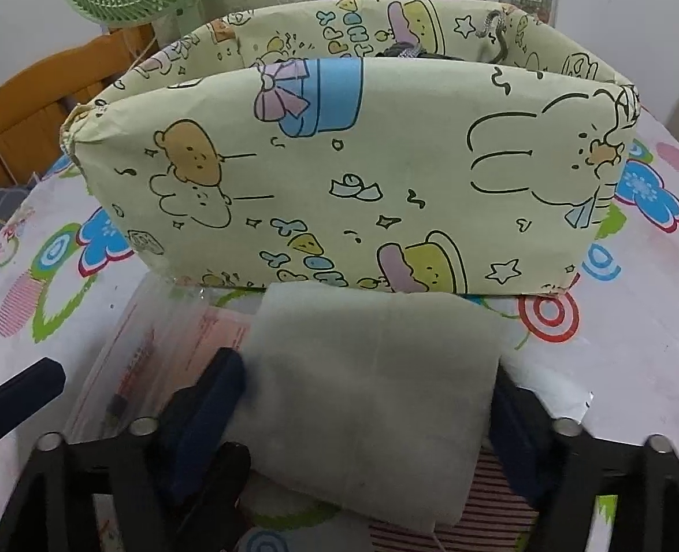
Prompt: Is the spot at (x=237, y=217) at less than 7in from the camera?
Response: Yes

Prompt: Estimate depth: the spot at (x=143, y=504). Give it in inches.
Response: 2.0in

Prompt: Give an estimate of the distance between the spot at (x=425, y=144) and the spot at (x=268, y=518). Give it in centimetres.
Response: 12.7cm

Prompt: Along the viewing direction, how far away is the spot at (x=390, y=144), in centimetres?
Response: 8.8cm

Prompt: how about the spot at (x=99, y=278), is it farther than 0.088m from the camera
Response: Yes

